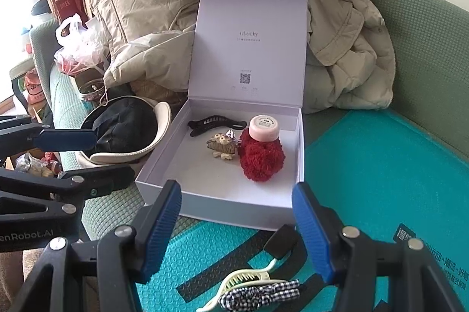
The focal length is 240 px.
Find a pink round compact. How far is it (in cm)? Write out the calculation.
Position in the image: (264, 128)
Edges: (248, 128), (279, 128)
Size in the image = 279 − 248 = 31 px
Real size ≈ 4.9 cm
Depth = focal length × real size ÷ size in the image = 240 × 4.9 ÷ 31 = 37.9 cm
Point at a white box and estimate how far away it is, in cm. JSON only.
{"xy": [251, 28], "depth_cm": 43.8}
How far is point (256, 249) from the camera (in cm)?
27.7
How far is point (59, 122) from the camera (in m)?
0.541
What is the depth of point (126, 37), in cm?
46.1
